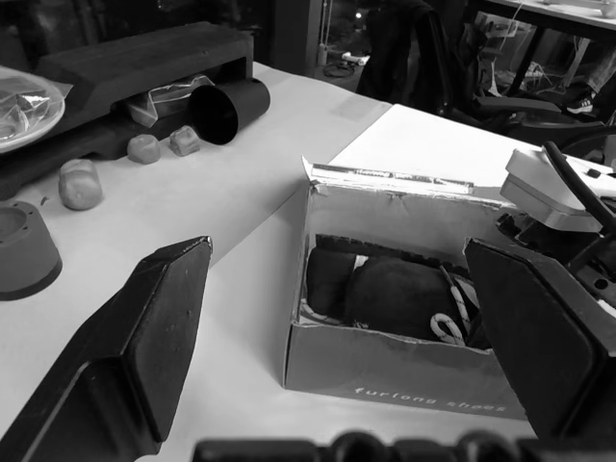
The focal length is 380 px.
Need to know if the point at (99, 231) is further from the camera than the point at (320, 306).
yes
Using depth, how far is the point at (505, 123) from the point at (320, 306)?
38.4 in
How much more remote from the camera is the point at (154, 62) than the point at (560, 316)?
16.1 in
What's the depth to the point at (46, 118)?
14.6 in
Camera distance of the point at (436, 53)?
42.7 in
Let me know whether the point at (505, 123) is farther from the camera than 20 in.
yes
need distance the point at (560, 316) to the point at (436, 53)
47.0 in
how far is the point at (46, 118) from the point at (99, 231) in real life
4.8 in
